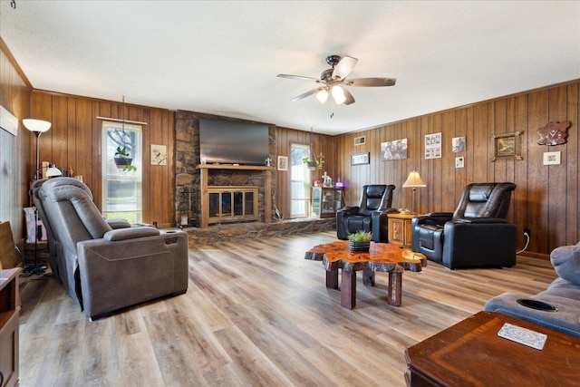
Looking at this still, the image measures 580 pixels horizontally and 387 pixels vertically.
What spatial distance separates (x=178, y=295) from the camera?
8.72 ft

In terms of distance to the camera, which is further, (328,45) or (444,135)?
(444,135)

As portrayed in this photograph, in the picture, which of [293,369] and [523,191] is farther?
[523,191]

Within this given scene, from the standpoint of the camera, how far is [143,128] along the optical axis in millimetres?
4887

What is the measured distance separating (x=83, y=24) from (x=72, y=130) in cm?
253

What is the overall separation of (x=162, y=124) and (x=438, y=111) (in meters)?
5.01

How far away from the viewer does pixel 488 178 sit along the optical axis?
4520 millimetres

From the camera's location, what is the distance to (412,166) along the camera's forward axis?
5645 mm

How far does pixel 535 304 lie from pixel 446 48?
2549mm

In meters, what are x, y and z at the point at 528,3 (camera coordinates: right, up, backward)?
(1.81, 1.44, -2.12)

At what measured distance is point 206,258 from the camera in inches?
160

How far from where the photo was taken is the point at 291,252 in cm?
443

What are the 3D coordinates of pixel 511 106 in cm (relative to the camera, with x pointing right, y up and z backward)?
(335, 132, -423)

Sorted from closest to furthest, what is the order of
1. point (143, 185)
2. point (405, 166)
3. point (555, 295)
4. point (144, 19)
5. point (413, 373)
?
point (413, 373) < point (555, 295) < point (144, 19) < point (143, 185) < point (405, 166)

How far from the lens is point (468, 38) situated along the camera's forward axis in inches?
103

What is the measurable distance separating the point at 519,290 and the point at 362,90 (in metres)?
3.00

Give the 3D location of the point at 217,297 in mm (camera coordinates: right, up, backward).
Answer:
(-674, -975, -2613)

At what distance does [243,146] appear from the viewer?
5.68 meters

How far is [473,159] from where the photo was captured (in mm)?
4684

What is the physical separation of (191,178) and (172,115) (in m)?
1.22

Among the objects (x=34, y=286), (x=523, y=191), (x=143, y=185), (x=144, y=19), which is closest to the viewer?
(x=144, y=19)

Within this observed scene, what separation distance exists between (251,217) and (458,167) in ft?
13.1

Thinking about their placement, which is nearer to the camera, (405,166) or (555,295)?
(555,295)
